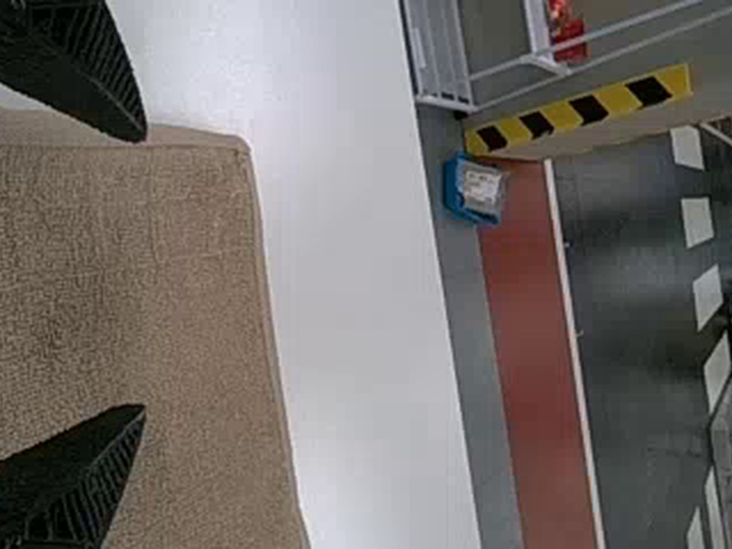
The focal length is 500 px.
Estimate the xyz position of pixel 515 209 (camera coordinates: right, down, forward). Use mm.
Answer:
(755, -330, 2535)

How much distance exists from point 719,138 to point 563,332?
7.915 metres

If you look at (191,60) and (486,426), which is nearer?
(191,60)

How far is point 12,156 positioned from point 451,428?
0.358 m

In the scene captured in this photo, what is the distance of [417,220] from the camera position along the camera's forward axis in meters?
0.409

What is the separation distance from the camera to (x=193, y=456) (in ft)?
0.794

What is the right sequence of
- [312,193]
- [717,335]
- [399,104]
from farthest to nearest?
1. [717,335]
2. [399,104]
3. [312,193]

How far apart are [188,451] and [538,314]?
2596 millimetres

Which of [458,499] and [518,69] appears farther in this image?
[518,69]

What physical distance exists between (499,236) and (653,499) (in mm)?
2804

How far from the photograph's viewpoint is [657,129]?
221.2 centimetres

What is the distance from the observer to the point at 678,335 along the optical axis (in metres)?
4.927

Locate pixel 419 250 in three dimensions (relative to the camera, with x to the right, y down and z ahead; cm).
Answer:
(4.3, -2.0, 40.7)

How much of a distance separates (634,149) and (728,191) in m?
5.659

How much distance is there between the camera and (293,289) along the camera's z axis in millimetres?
312

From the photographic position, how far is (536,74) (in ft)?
6.121

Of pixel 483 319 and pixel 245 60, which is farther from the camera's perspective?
pixel 483 319

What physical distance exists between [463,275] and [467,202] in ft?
1.051

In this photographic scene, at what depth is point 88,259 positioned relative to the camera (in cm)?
21.0

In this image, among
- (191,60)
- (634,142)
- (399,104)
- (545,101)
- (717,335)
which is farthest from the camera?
(717,335)

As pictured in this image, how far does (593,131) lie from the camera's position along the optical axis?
6.693ft

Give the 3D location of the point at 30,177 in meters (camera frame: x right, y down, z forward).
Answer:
(-0.136, -0.040, 0.194)

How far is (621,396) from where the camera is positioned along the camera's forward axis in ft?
11.471
